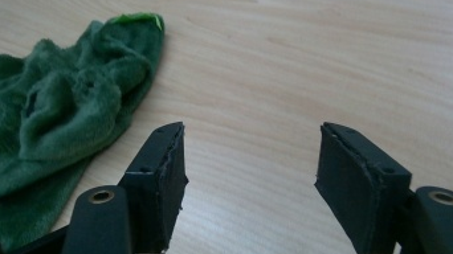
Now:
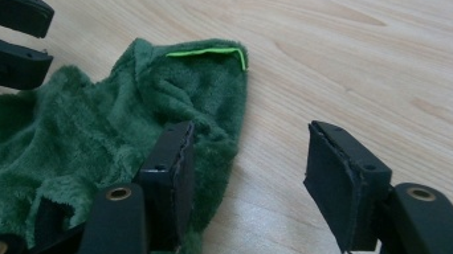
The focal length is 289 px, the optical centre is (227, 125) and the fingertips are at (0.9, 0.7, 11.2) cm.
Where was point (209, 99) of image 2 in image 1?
[137, 44]
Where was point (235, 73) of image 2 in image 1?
[153, 28]
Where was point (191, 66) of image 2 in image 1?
[125, 26]
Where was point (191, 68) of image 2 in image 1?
[125, 27]
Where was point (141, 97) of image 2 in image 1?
[95, 52]
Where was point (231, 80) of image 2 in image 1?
[150, 32]
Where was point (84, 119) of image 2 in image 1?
[57, 65]
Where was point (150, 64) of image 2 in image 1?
[100, 29]
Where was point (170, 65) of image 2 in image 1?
[111, 26]
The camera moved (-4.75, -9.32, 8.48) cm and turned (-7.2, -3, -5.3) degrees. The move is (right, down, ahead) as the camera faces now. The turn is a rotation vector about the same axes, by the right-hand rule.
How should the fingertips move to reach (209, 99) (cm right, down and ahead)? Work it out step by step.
In image 1: (137, 44)
Lens distortion: small
Without the rotation = (137, 44) rotated by (7.2, 3, 5.3) degrees = (159, -3)
Disparity in y = -3 - 99 = -102 px
Pixels from centre = -3 - 125 = -128 px
Depth = (focal length * move down - pixels from centre * move ahead) / disparity = (289 * (-9.32) - (-128) * 8.48) / (-102) = (-2693.48 - (-1085.44)) / (-102) = -1608.04 / (-102) = 15.8 cm
Right of the camera = (x - centre x) * depth / focal length = (209 - 227) * 15.8 / 289 = -1.0 cm
Down from the camera = (y - centre y) * depth / focal length = (99 - 125) * 15.8 / 289 = -1.4 cm
Offset = (right, down, depth) - fingertips = (-1.0, -1.4, 15.8) - (0.9, 0.7, 11.2) = (-1.9, -2.1, 4.6) cm
Would closing now pinch that exact spot? no
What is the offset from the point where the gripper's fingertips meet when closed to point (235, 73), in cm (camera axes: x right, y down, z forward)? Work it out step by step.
In image 1: (153, 28)
Lens distortion: small
Without the rotation = (153, 28) rotated by (7.2, 3, 5.3) degrees = (177, -19)
Disparity in y = -19 - 73 = -92 px
Pixels from centre = -19 - 125 = -144 px
Depth = (focal length * move down - pixels from centre * move ahead) / disparity = (289 * (-9.32) - (-144) * 8.48) / (-92) = (-2693.48 - (-1221.12)) / (-92) = -1472.36 / (-92) = 16.0 cm
Right of the camera = (x - centre x) * depth / focal length = (235 - 227) * 16.0 / 289 = 0.4 cm
Down from the camera = (y - centre y) * depth / focal length = (73 - 125) * 16.0 / 289 = -2.9 cm
Offset = (right, down, depth) - fingertips = (0.4, -2.9, 16.0) - (0.9, 0.7, 11.2) = (-0.5, -3.6, 4.8) cm
Would closing now pinch that exact spot? no
